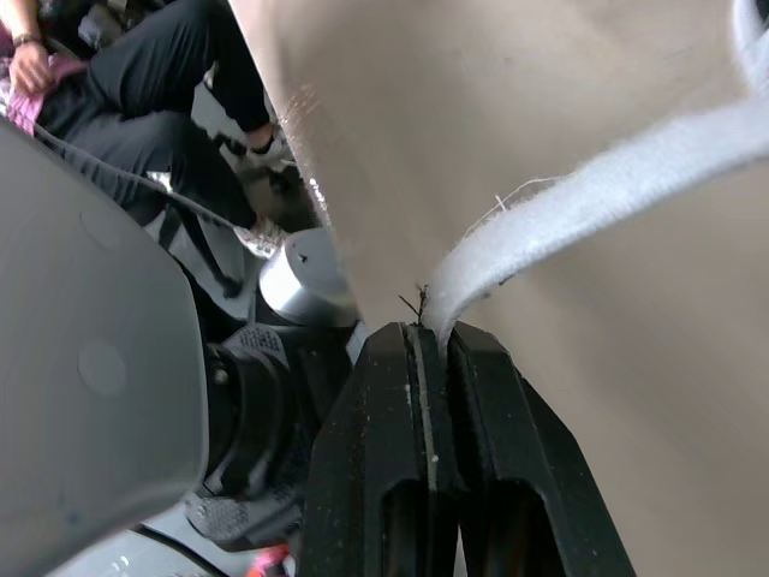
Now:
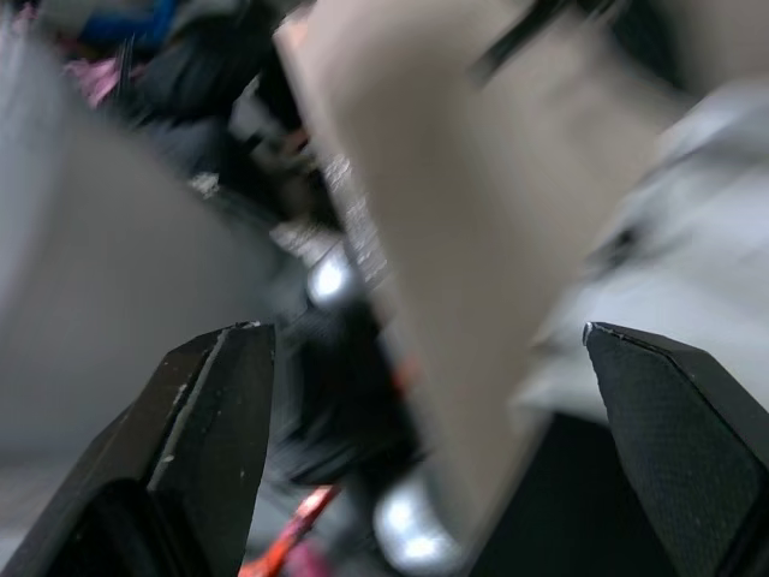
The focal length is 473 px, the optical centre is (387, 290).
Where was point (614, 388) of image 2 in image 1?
on the gripper
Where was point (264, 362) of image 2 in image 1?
on the gripper
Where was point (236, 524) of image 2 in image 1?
on the gripper
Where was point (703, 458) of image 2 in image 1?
on the gripper
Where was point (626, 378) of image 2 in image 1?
on the gripper
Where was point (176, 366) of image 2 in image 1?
on the gripper
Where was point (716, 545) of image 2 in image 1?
on the gripper
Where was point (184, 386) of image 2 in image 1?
on the gripper
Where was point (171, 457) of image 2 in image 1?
on the gripper
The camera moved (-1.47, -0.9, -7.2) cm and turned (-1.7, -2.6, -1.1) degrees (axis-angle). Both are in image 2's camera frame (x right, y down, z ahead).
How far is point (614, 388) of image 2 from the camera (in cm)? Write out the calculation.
Same point in image 1: it moves with the camera, so can't triangulate
Depth ≈ 9.3 cm
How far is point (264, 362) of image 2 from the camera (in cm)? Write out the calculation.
Same point in image 1: it moves with the camera, so can't triangulate
Depth ≈ 9.0 cm
